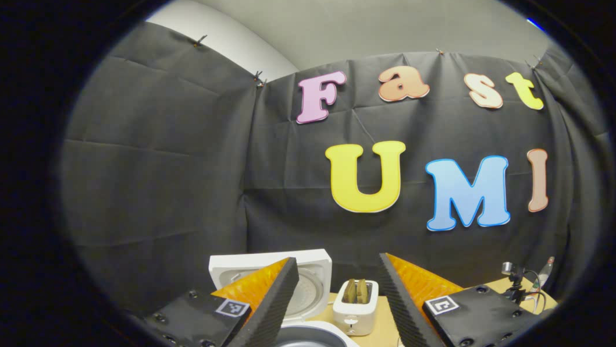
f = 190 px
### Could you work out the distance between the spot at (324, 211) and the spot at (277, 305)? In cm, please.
73.7 centimetres or so.

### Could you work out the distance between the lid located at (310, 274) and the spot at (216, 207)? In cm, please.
70.8 centimetres or so.

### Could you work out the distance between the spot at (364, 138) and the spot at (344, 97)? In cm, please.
29.5 centimetres or so.

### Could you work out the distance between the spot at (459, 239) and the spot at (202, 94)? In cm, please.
144.0 centimetres or so.

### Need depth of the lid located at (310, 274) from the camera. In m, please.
Roughly 0.348 metres from the viewpoint.

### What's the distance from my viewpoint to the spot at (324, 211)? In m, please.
It's 0.814 metres away.

